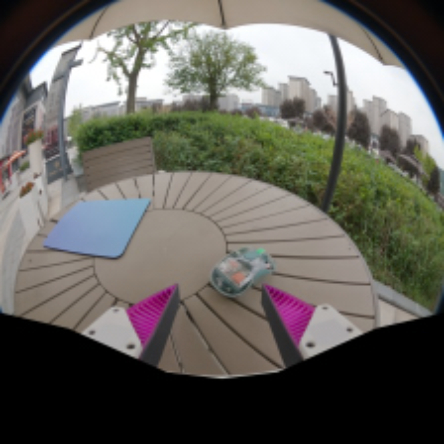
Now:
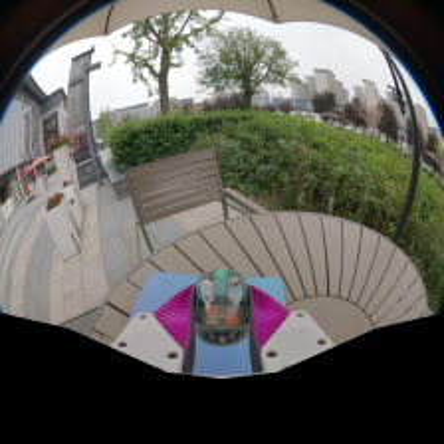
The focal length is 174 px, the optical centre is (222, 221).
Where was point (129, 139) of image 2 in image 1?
[94, 135]
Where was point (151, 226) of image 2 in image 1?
hidden
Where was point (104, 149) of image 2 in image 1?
[72, 147]
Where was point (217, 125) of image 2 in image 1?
[174, 125]
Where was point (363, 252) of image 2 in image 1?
[239, 191]
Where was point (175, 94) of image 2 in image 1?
[146, 94]
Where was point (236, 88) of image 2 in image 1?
[202, 90]
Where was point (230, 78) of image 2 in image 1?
[197, 80]
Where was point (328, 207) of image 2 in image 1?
hidden
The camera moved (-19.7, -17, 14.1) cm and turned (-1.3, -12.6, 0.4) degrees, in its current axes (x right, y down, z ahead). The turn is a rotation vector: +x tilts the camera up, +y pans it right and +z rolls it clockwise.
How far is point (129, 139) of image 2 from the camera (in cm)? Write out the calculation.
In image 1: (94, 135)
Lens distortion: too large to triangulate
Estimated depth ≈ 243.5 cm
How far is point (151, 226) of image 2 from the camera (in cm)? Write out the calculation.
In image 1: hidden, so can't triangulate
Estimated depth ≈ 181.0 cm
